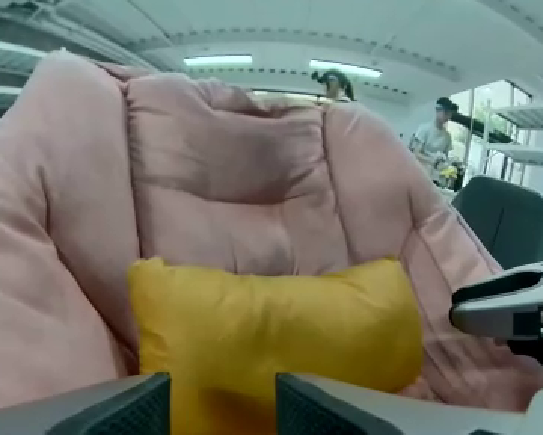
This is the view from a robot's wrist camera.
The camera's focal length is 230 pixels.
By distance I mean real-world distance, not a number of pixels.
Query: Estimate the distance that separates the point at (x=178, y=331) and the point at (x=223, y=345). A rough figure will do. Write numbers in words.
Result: three centimetres
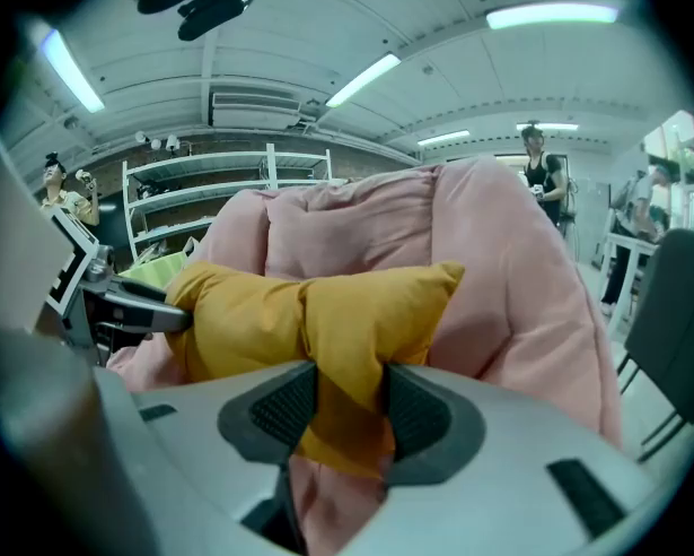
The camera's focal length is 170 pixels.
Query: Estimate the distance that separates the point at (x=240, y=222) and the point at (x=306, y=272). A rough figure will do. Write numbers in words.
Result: twenty centimetres
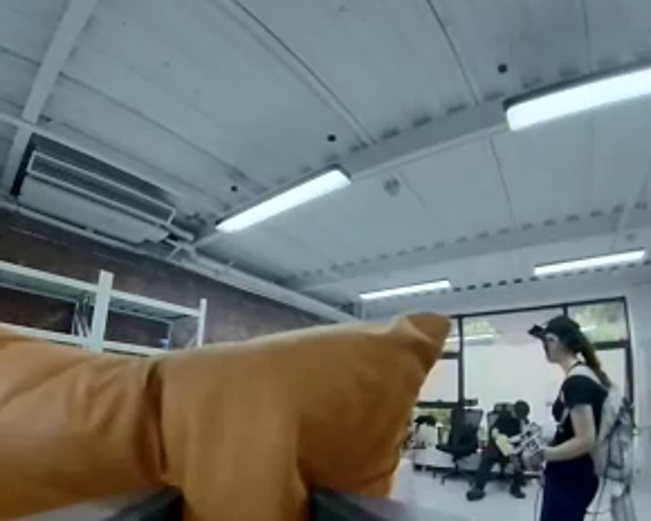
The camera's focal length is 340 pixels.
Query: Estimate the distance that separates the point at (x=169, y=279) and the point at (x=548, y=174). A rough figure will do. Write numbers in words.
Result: three hundred sixty-five centimetres
